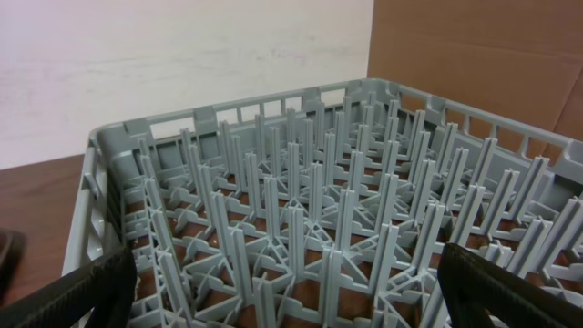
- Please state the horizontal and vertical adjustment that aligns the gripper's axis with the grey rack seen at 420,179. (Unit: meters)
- 0.146 m to the right, 0.082 m down.
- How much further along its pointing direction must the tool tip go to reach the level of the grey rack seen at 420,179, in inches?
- 8.7 in.
